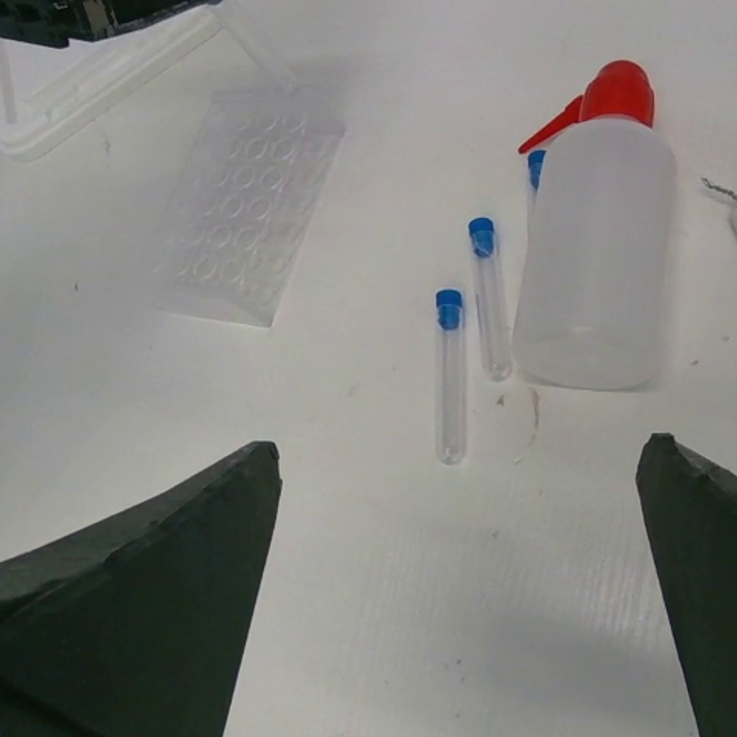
(1) can u tell if the white squeeze bottle at x=587, y=326 is left or right of gripper
Options: right | left
Solution: right
(2) What's the approach distance from the fingertips to the white squeeze bottle at x=587, y=326?
Options: 182 millimeters | 90 millimeters
Solution: 90 millimeters
